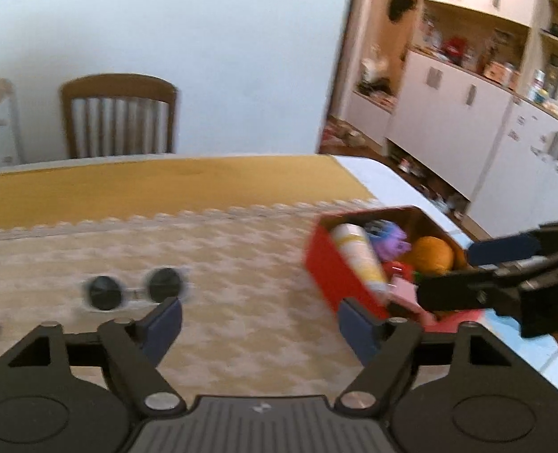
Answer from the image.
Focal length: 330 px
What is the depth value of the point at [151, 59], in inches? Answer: 39.3 inches
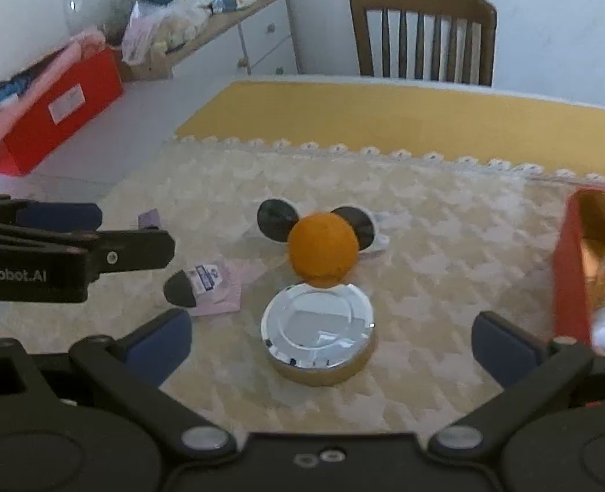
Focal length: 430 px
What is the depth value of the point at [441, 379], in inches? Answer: 10.2 inches
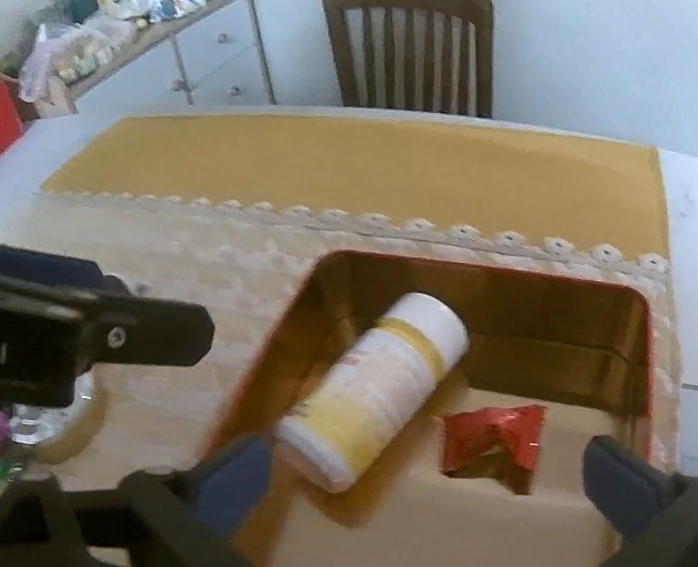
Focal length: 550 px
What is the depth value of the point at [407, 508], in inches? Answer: 10.1 inches
